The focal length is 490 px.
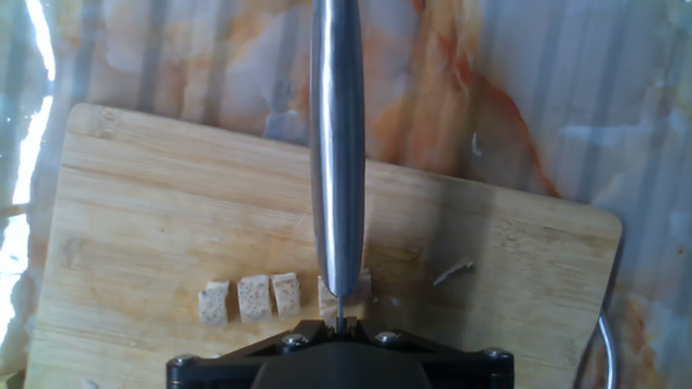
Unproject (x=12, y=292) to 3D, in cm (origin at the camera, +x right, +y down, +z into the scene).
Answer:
(-21.2, 6.4, 30.8)

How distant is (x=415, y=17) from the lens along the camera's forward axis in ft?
0.986

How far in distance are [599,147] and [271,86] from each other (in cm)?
21.0

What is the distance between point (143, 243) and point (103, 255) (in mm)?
25

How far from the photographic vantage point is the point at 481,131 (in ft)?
1.008

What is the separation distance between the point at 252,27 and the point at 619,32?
8.94 inches

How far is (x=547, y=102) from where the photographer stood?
1.009ft

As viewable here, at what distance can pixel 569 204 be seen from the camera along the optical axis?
0.299m

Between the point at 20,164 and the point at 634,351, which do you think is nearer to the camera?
the point at 20,164

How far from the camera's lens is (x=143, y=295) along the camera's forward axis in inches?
11.56

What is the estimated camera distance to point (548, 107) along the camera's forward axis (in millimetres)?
308

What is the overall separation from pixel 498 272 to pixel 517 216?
3.6cm

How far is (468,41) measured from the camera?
0.303 metres

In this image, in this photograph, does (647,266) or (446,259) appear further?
(647,266)

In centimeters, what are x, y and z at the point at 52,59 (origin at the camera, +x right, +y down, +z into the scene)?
(-17.9, -7.8, 29.6)

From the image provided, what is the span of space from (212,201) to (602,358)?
0.266 meters

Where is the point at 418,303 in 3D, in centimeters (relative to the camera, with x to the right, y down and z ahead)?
(4.2, 6.9, 29.9)

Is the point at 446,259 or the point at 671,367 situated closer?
the point at 446,259

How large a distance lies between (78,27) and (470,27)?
238 millimetres

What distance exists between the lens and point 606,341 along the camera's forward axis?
0.312 meters

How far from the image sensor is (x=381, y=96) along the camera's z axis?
30.4 cm
